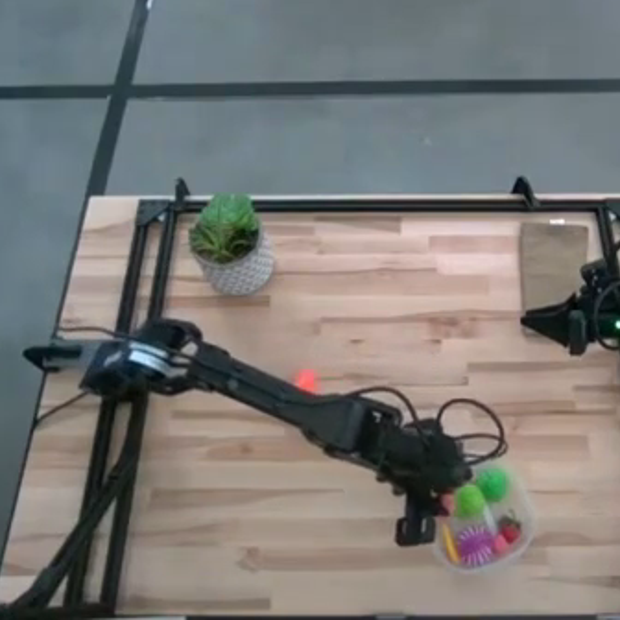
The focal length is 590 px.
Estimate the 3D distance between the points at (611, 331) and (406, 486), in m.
0.349
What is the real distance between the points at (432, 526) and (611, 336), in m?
0.353
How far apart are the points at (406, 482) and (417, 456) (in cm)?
11.5
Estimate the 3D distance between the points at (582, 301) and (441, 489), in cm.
34.6
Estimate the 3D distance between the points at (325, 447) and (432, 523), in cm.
18.5
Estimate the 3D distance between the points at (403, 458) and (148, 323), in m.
0.350
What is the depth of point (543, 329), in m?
0.839
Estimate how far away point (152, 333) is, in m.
0.711
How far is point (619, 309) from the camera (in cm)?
79.7
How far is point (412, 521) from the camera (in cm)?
76.7
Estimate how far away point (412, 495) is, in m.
0.802
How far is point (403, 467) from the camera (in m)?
0.712
